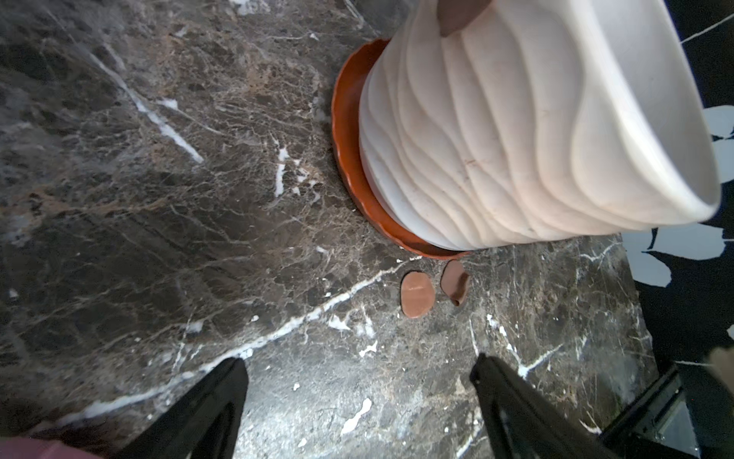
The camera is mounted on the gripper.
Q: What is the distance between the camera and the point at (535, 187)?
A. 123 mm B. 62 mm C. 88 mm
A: A
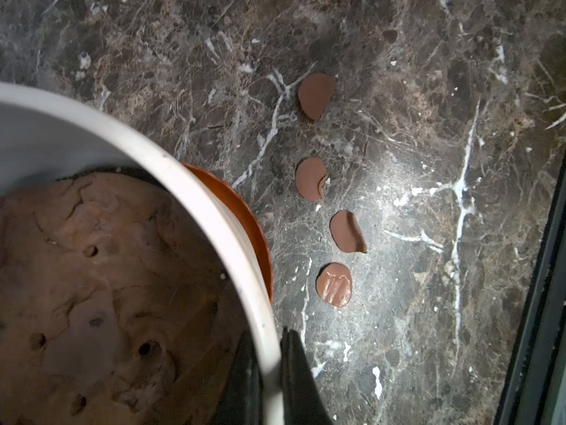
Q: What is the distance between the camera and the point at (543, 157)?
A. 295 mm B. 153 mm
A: A
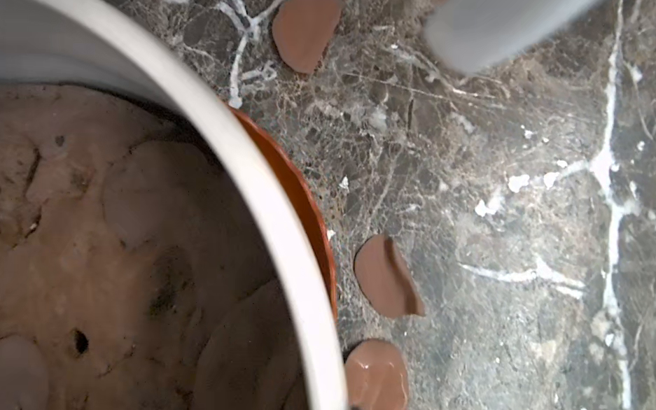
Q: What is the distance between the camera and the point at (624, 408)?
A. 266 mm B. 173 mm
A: A
